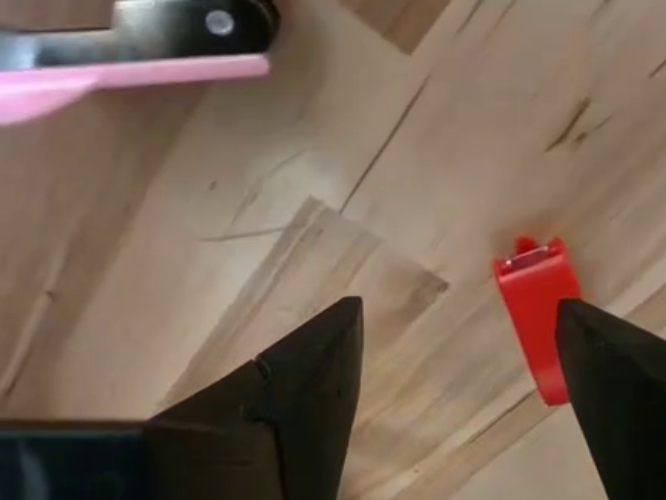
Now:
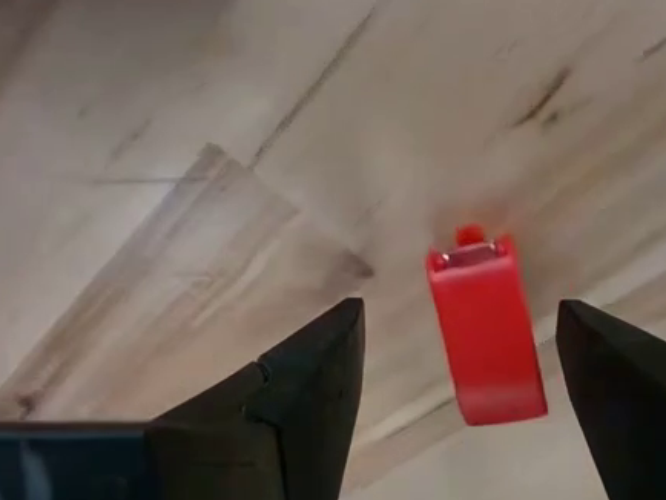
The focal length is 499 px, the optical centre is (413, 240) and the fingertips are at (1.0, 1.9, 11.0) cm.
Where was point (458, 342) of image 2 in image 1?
[527, 333]
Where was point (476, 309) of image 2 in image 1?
[540, 302]
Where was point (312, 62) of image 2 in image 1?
[383, 123]
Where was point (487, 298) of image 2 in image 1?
[547, 292]
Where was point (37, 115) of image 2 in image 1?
[178, 194]
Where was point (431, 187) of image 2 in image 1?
[490, 208]
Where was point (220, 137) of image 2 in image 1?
[316, 190]
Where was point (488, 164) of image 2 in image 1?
[533, 183]
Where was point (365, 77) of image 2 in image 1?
[426, 129]
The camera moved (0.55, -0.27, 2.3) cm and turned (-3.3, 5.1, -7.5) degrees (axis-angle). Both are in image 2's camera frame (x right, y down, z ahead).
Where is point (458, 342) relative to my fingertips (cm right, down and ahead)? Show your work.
Same point in image 1: (527, 333)
Lens distortion: small
With the camera's turn undone = (527, 333) rotated by (3.3, -5.1, 7.5) degrees = (469, 313)
Disparity in y = 313 - 342 = -29 px
Pixels from centre = 313 - 240 = 73 px
Depth = (focal length · move down - pixels from centre · move ahead) / disparity = (499 · (-0.27) - 73 · 2.3) / (-29) = (-134.73 - 167.9) / (-29) = -302.63 / (-29) = 10.4 cm
Right of the camera = (x - centre x) · depth / focal length = (458 - 413) · 10.4 / 499 = 0.9 cm
Down from the camera = (y - centre y) · depth / focal length = (342 - 240) · 10.4 / 499 = 2.1 cm
From the fingertips = (right, down, depth) - fingertips = (0.9, 2.1, 10.4) - (1.0, 1.9, 11.0) = (-0.1, 0.2, -0.6) cm
Between the fingers? yes
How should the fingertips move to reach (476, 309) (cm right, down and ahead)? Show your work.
Same point in image 1: (540, 302)
Lens distortion: small
With the camera's turn undone = (540, 302) rotated by (3.3, -5.1, 7.5) degrees = (486, 285)
Disparity in y = 285 - 309 = -24 px
Pixels from centre = 285 - 240 = 45 px
Depth = (focal length · move down - pixels from centre · move ahead) / disparity = (499 · (-0.27) - 45 · 2.3) / (-24) = (-134.73 - 103.5) / (-24) = -238.23 / (-24) = 9.9 cm
Right of the camera = (x - centre x) · depth / focal length = (476 - 413) · 9.9 / 499 = 1.2 cm
Down from the camera = (y - centre y) · depth / focal length = (309 - 240) · 9.9 / 499 = 1.4 cm
From the fingertips = (right, down, depth) - fingertips = (1.2, 1.4, 9.9) - (1.0, 1.9, 11.0) = (0.2, -0.5, -1.1) cm
Between the fingers? yes
